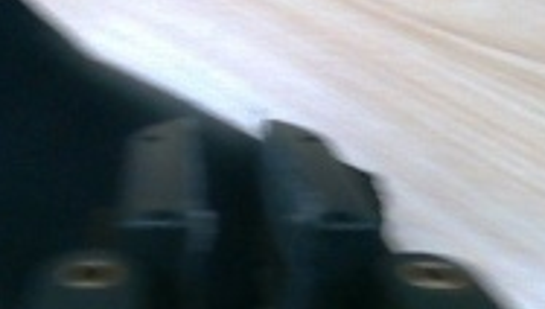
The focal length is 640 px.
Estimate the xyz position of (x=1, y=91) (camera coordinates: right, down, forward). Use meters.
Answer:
(-0.079, -0.018, 0.174)

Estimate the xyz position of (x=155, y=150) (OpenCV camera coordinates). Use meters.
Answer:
(-0.018, -0.001, 0.097)

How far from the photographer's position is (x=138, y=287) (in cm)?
7.0

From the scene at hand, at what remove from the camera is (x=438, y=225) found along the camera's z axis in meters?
0.173

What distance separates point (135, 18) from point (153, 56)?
0.053ft

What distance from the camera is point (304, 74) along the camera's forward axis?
19.1 cm

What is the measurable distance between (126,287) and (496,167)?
13.7 cm

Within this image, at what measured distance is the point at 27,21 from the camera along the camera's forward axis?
18.8 cm

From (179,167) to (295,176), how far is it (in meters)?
0.017

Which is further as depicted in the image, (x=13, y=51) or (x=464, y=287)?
(x=13, y=51)

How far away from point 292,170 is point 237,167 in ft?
0.240

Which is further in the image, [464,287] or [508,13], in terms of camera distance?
[508,13]

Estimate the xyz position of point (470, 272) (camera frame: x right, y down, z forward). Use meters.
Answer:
(0.022, 0.013, 0.077)

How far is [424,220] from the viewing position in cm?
17.4

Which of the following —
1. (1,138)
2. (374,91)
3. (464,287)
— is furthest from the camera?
(374,91)

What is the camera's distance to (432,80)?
0.193 metres

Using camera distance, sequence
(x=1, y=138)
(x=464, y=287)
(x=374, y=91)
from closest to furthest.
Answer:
1. (x=464, y=287)
2. (x=1, y=138)
3. (x=374, y=91)

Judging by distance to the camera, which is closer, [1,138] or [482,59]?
[1,138]

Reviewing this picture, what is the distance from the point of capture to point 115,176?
16.4 cm

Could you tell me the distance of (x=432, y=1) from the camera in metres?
0.206

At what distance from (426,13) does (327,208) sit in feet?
0.456

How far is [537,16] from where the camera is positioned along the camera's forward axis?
8.11 inches

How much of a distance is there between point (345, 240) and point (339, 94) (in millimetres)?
114
